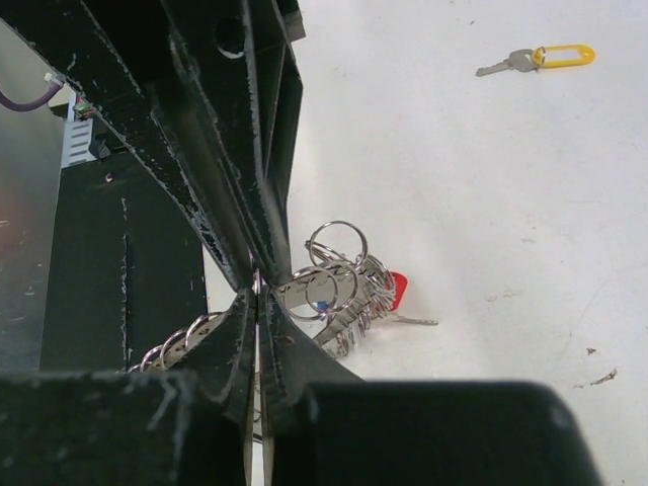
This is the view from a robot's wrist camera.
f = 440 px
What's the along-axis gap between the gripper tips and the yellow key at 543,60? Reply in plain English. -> To be level with the yellow key at 543,60, the gripper must still advance 26.9 centimetres.
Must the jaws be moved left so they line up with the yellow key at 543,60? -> no
